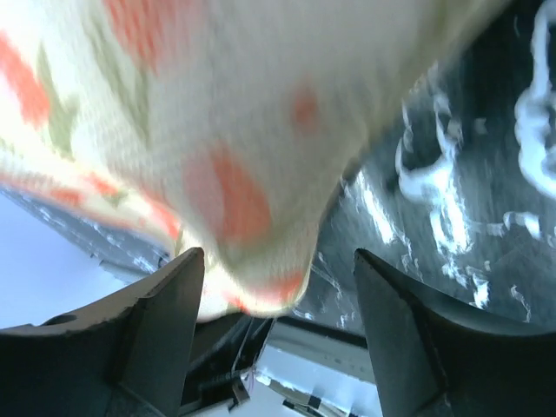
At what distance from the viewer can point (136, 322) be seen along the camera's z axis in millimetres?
80

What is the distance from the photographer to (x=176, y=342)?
0.362ft

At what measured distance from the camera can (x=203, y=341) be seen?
21.2 cm

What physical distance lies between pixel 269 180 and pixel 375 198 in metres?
0.046

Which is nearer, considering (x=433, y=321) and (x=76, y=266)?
(x=433, y=321)

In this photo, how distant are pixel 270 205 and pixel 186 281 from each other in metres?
0.045

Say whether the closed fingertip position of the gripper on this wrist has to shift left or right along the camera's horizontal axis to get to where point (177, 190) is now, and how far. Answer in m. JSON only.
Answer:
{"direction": "left", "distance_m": 0.044}

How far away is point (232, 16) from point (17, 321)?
72.7cm

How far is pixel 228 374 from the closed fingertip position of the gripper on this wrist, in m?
0.130

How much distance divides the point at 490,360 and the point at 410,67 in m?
0.075

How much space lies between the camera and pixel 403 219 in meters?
0.147

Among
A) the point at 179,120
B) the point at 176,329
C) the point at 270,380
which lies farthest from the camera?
the point at 270,380

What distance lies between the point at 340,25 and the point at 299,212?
0.073 m

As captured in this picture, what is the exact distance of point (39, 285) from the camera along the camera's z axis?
625 millimetres

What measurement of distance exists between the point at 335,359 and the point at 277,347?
129 millimetres

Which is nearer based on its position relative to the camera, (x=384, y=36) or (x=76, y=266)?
(x=384, y=36)

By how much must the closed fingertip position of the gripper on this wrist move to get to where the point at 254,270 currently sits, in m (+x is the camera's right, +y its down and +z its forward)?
(-0.011, 0.009, 0.014)

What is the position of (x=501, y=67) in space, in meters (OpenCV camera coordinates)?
(0.054, -0.036, 0.083)

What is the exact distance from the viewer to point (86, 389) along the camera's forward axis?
6.2 centimetres

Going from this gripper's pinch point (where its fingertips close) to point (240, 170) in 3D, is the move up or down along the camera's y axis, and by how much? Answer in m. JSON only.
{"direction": "up", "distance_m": 0.036}

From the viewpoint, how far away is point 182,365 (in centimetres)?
11.6

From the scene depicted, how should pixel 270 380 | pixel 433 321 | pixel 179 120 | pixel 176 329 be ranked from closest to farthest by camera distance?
pixel 433 321, pixel 176 329, pixel 179 120, pixel 270 380

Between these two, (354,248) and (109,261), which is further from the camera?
(109,261)

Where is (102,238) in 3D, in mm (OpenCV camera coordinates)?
(-250, 37, 473)

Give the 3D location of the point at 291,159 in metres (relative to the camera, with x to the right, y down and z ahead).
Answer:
(0.004, -0.020, 0.127)

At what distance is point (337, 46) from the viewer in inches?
3.73

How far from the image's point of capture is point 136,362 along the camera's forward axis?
8.1 cm
